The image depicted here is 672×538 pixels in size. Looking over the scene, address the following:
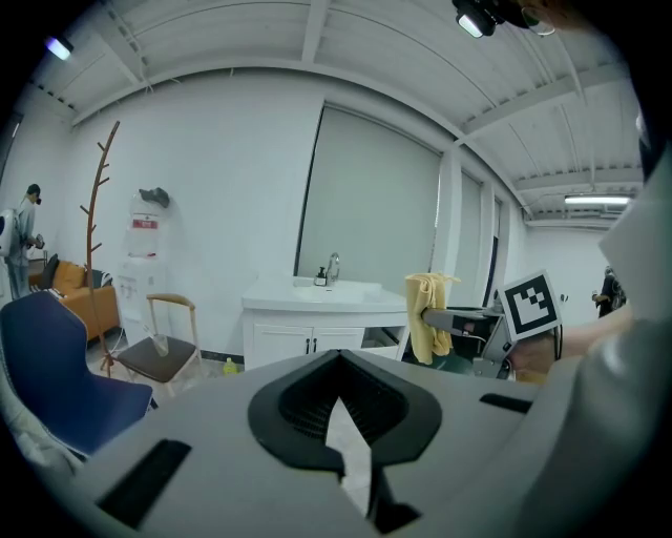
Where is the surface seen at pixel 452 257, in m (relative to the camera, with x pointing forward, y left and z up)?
(1.627, -1.366, 0.140)

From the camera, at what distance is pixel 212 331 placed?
3.432ft

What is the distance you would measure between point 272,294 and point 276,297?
72 mm

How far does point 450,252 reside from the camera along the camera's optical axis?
161.2cm

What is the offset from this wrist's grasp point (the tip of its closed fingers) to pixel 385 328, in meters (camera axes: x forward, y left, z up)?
(1.046, -0.375, -0.402)

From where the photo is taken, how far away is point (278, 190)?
108.0cm

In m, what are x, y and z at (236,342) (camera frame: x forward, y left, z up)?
(1.108, 0.817, -0.594)

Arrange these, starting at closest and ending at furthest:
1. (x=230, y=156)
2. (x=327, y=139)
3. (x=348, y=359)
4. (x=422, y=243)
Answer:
(x=348, y=359), (x=230, y=156), (x=327, y=139), (x=422, y=243)

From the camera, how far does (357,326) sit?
0.84 m

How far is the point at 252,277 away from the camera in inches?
43.44

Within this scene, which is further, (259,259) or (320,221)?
(320,221)

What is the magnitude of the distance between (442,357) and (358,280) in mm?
1006

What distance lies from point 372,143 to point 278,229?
1297mm

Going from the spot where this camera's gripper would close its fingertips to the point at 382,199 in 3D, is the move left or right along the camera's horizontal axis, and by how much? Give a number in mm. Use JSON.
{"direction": "right", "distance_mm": 447}

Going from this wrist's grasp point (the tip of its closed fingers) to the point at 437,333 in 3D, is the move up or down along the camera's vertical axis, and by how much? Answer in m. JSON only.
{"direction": "down", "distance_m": 0.055}

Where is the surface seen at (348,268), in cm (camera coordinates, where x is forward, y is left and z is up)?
(143.1, -10.6, 1.2)

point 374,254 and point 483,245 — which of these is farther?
point 483,245

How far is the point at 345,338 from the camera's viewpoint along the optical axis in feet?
2.75

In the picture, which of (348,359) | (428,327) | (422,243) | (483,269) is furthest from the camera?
(483,269)

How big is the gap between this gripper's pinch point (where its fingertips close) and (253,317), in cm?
71.7

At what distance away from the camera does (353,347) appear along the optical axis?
33.87 inches

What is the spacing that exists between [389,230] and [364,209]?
12.76 inches

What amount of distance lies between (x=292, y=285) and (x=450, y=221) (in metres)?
1.83

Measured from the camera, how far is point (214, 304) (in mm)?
1036

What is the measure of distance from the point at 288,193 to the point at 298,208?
0.14m

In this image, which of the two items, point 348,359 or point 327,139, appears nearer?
point 348,359

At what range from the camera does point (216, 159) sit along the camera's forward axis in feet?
2.96
